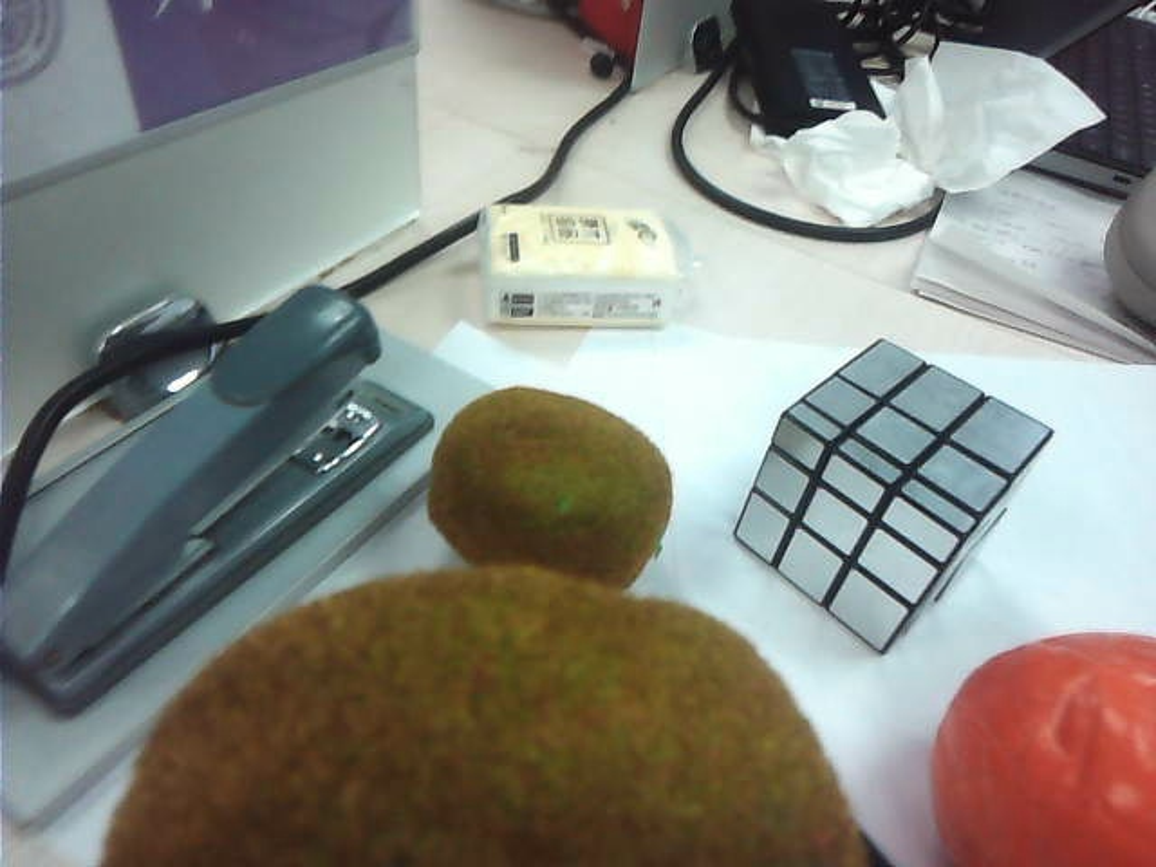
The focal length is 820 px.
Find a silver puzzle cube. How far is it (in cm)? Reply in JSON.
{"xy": [889, 470], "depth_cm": 21.7}
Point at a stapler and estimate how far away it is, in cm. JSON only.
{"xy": [138, 540], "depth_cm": 20.0}
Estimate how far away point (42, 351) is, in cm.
25.1
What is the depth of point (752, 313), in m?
0.364
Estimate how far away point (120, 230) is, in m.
0.254
